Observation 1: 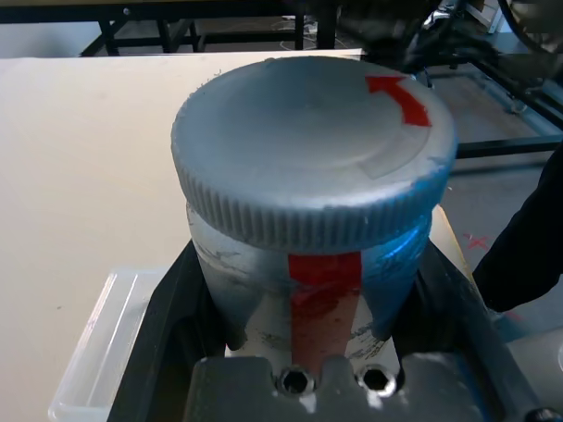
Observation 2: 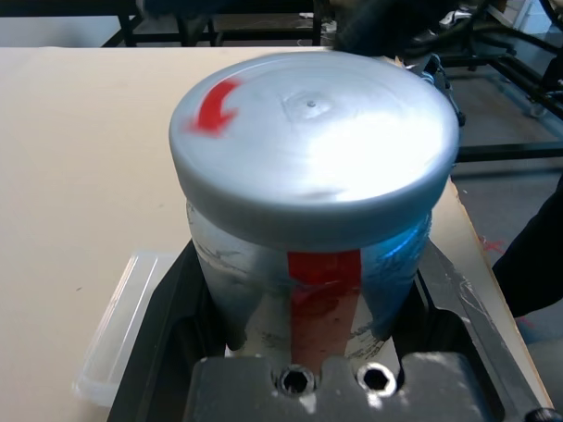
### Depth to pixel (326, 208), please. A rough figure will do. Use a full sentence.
In this image, the depth of pixel (326, 208) is roughly 5 cm.

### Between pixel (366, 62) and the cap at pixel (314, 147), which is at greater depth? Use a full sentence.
Between pixel (366, 62) and the cap at pixel (314, 147), the greater distance from the camera belongs to pixel (366, 62).

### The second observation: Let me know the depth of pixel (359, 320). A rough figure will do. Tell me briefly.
The depth of pixel (359, 320) is 8 cm.

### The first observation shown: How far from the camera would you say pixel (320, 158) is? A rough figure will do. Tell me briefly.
The distance from the camera to pixel (320, 158) is 7 cm.

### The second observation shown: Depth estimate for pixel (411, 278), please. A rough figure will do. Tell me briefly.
The distance from the camera to pixel (411, 278) is 8 cm.

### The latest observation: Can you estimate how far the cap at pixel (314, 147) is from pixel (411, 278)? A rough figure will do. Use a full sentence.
The distance from pixel (411, 278) to the cap at pixel (314, 147) is 4 cm.

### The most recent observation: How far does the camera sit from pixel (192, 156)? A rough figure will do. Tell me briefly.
The camera is separated from pixel (192, 156) by 6 cm.

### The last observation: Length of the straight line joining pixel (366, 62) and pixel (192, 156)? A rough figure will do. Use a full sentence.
The direct distance between pixel (366, 62) and pixel (192, 156) works out to 5 cm.

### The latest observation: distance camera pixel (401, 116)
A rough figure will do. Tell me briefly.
Measured from the camera, pixel (401, 116) is 7 cm away.

